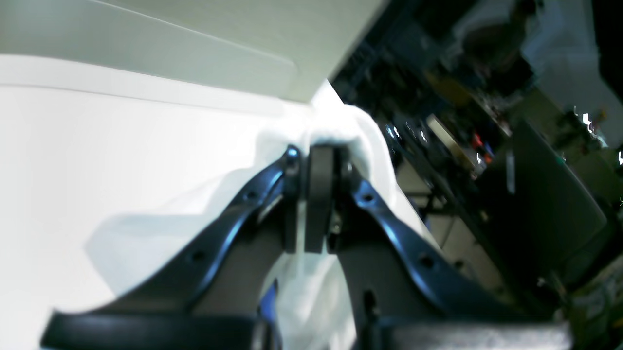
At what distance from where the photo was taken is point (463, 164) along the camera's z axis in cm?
64.5

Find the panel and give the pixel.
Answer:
(194, 39)

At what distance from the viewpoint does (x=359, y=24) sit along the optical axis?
49.3 centimetres

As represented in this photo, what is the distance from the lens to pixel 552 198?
1.723 feet

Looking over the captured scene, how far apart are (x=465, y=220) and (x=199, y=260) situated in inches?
25.56

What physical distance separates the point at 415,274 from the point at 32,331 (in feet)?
1.20

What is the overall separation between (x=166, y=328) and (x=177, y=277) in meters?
0.02

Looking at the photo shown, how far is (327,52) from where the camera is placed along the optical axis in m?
0.53

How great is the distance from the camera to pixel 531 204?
1.810ft

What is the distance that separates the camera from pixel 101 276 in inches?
11.45

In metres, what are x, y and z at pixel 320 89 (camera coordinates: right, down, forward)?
(0.007, -0.203, 0.604)

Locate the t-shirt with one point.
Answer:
[369,141]

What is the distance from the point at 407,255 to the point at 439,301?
0.01 metres

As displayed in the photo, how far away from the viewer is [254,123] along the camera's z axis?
1.861ft

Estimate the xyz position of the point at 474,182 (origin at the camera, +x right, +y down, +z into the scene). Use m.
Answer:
(0.383, 0.011, 0.642)

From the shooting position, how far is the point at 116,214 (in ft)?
1.11
